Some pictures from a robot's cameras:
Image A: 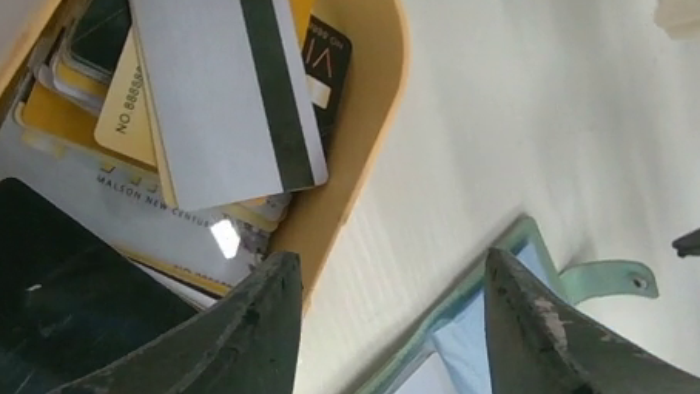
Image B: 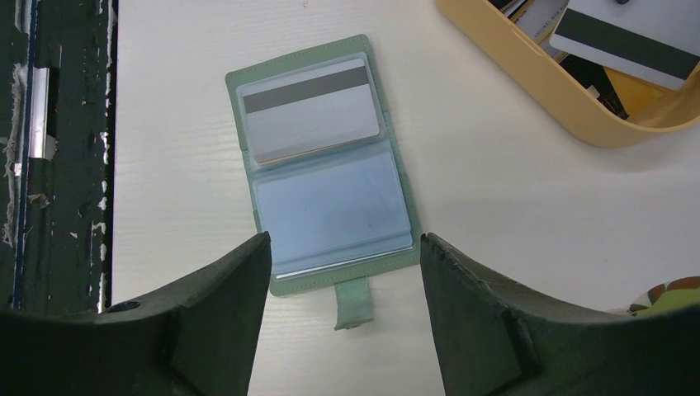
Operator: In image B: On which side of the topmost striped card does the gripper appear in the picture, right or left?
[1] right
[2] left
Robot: [2]
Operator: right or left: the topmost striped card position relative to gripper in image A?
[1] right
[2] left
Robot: [2]
